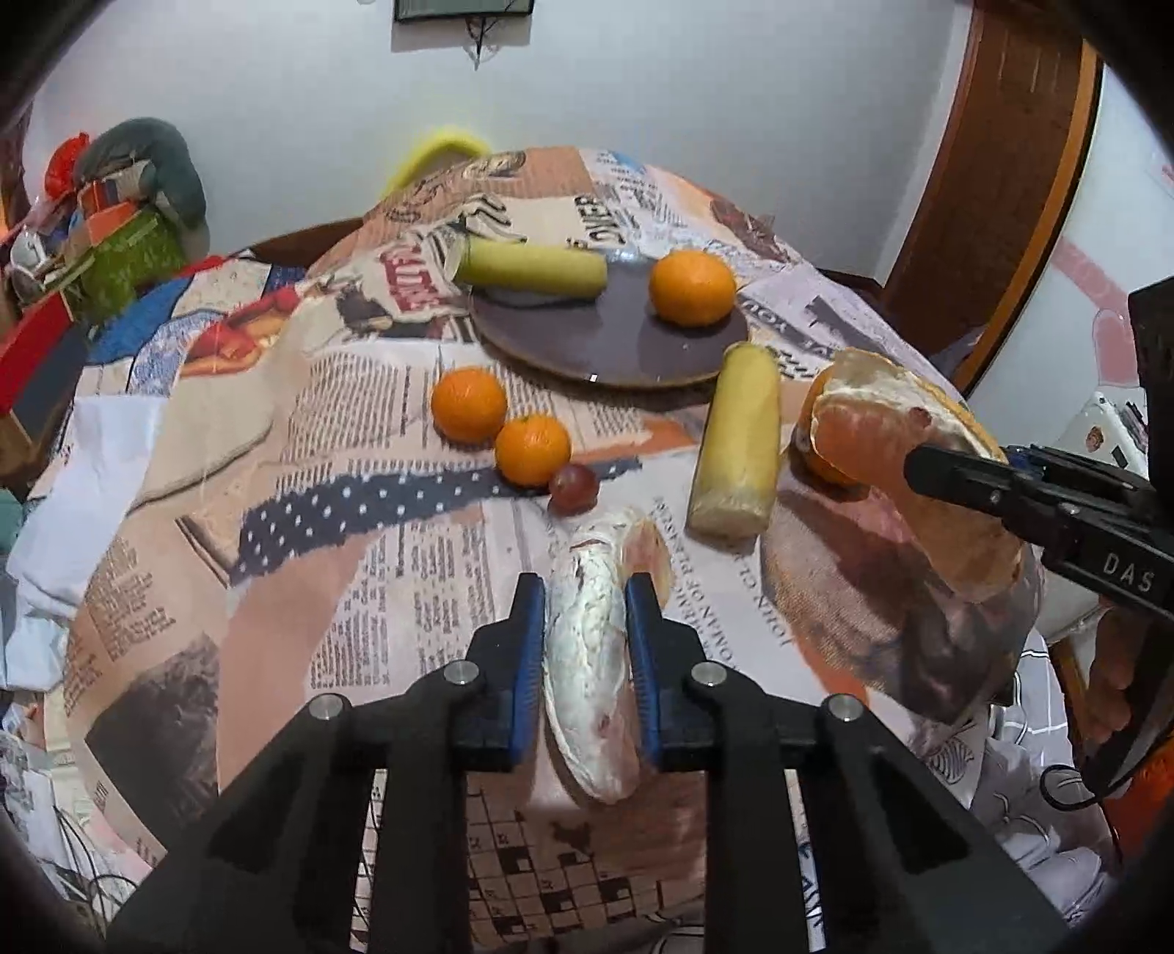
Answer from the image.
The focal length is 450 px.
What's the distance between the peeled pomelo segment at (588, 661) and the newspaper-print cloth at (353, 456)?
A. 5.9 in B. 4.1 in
A. 5.9 in
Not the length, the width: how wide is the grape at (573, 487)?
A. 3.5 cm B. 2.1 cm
B. 2.1 cm
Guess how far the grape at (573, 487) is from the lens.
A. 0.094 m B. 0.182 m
B. 0.182 m
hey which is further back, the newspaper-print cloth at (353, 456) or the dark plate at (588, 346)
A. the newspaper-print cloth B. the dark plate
B. the dark plate
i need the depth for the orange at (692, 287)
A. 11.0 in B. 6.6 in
A. 11.0 in
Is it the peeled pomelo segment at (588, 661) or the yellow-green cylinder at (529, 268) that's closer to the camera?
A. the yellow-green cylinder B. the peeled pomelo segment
B. the peeled pomelo segment
